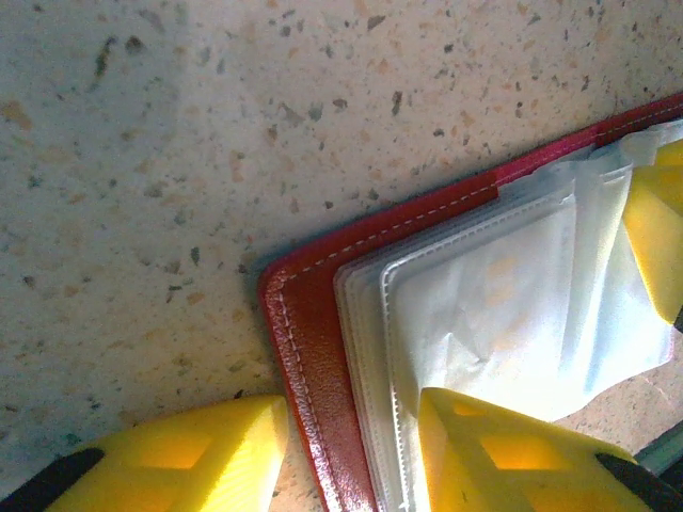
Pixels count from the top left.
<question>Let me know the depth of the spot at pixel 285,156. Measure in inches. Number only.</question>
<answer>2.8</answer>
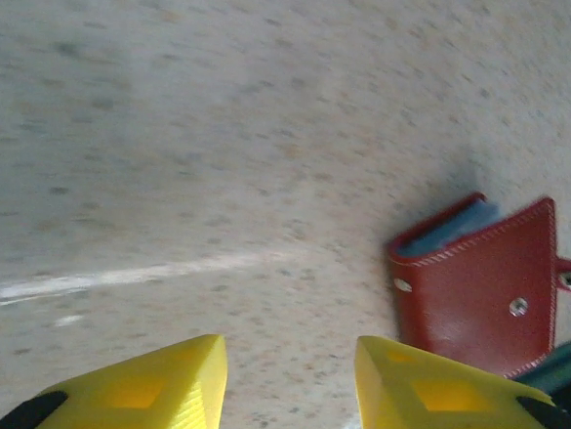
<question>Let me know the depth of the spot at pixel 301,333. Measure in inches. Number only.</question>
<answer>6.9</answer>
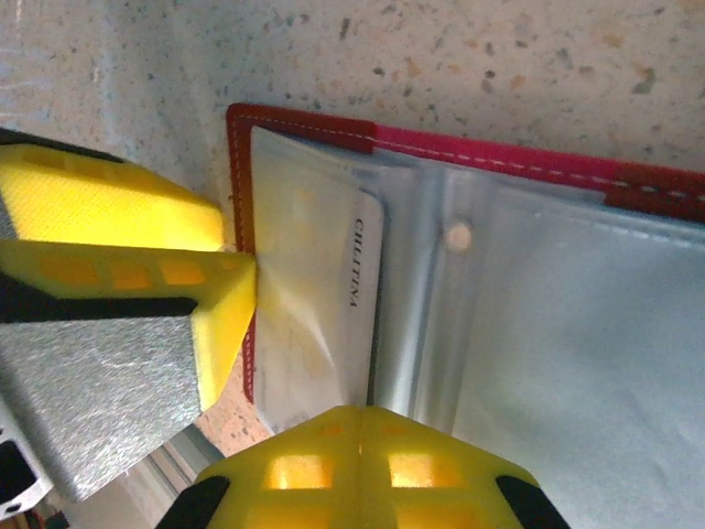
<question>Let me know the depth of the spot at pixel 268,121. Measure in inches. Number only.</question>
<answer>4.4</answer>
